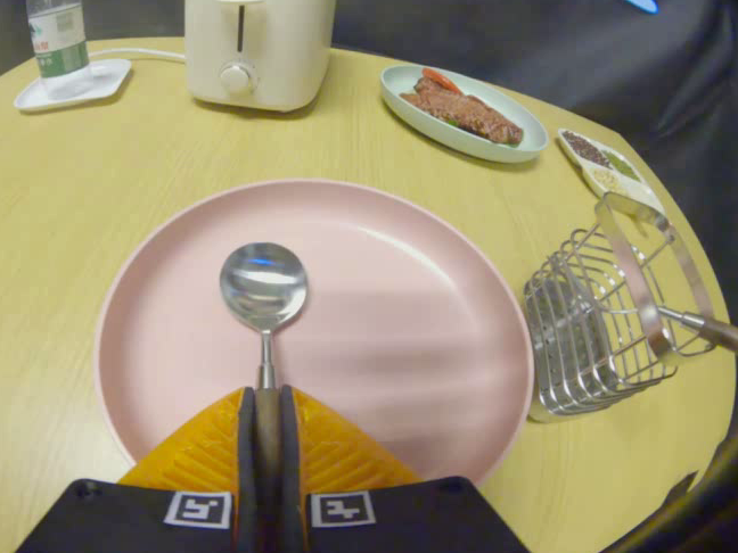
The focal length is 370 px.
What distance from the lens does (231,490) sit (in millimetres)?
75

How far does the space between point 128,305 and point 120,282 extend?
13 mm

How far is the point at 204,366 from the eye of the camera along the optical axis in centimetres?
15.4

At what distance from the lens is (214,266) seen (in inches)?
7.30

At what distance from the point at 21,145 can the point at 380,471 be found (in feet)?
1.311

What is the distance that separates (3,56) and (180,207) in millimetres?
749

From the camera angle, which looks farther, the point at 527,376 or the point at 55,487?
the point at 527,376

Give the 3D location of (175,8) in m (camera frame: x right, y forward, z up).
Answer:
(-0.319, 0.447, 0.576)

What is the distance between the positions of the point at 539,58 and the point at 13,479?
93.0 centimetres

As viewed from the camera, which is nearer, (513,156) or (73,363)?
(73,363)

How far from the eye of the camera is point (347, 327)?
0.192m

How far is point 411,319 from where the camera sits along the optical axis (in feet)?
0.668

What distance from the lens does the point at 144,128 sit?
26.1cm

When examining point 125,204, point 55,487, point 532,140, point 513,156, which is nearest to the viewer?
point 55,487

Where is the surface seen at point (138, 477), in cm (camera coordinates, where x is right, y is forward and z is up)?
(-5.5, 7.1, -6.4)

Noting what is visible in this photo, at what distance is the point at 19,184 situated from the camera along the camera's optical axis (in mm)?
188

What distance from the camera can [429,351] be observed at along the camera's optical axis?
0.194 metres

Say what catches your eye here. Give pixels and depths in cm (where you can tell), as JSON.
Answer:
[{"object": "pink plate", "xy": [403, 335], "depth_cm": 19.7}, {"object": "toaster", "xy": [259, 35], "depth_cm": 23.3}, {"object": "wire cutlery holder", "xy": [591, 340]}, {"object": "spoon", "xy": [263, 287], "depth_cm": 18.0}]
